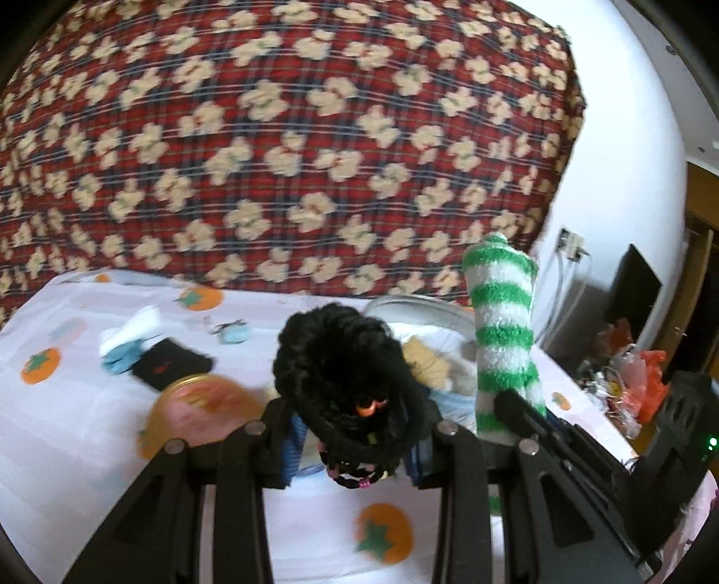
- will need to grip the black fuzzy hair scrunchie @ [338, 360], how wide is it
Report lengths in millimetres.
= 35
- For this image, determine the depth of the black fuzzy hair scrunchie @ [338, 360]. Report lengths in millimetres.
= 85
